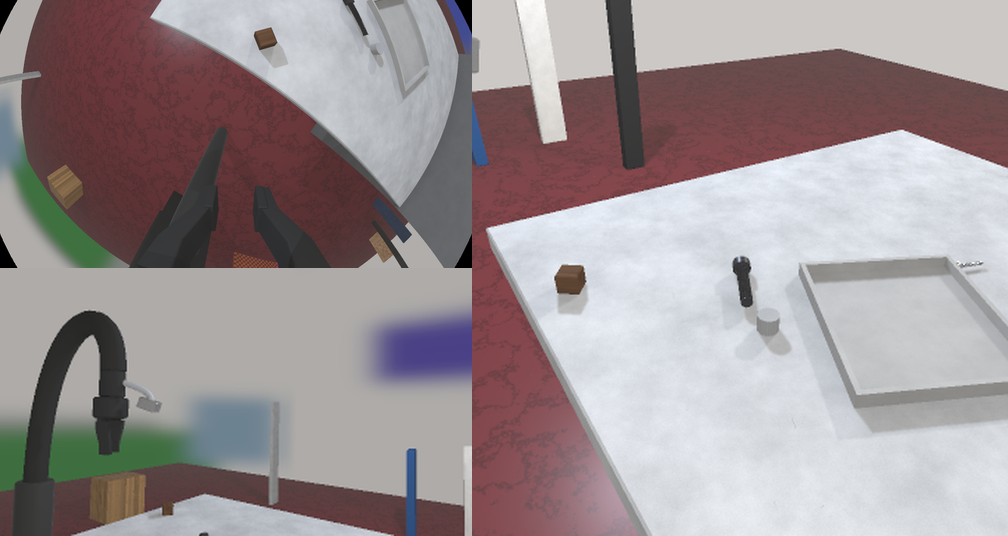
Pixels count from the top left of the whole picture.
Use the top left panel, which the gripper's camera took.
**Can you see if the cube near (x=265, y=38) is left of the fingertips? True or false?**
False.

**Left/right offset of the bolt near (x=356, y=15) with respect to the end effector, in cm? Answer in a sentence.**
The side offset from the fingertips to the bolt near (x=356, y=15) works out to 18.3cm to the right.

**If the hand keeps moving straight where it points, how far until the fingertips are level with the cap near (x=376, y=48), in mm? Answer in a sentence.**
Along where the gripper points, the separation between its tips and the cap near (x=376, y=48) is 95mm.

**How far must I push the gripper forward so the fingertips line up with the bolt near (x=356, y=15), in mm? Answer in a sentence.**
The fingertips would draw even with the bolt near (x=356, y=15) after a forward move of 100mm.

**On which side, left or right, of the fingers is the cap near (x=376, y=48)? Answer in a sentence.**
With the gripper as reference, the cap near (x=376, y=48) sits to the right.

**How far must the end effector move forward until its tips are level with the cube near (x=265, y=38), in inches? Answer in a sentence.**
Ignoring sideways offset, the cube near (x=265, y=38) is ahead of the fingertips along the tool axis by 3.7in.

